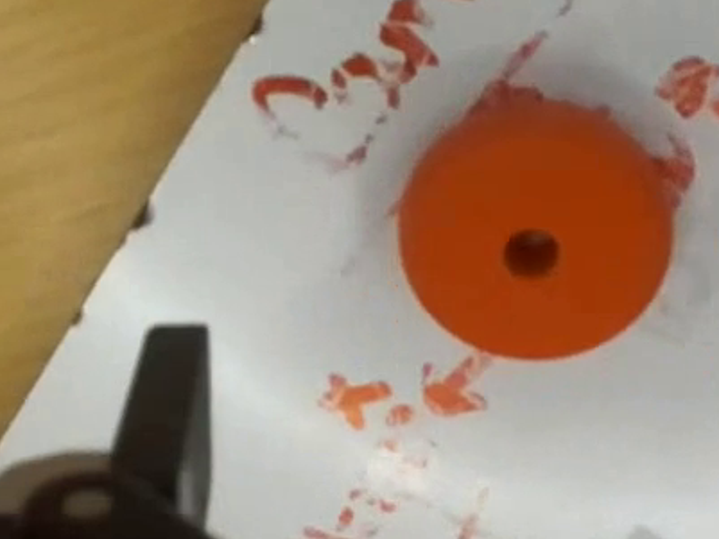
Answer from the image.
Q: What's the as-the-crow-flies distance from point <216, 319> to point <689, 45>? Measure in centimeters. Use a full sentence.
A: Between point <216, 319> and point <689, 45>, the distance is 8.1 cm.
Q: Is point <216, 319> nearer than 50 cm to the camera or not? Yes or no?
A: yes
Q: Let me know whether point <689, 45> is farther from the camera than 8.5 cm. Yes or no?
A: yes
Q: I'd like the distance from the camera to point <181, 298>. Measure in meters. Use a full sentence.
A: The distance from the camera to point <181, 298> is 0.203 m.
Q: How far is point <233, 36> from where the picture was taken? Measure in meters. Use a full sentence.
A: The camera is separated from point <233, 36> by 0.189 m.
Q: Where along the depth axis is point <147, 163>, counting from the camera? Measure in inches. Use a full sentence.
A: Point <147, 163> is at a depth of 7.9 in.
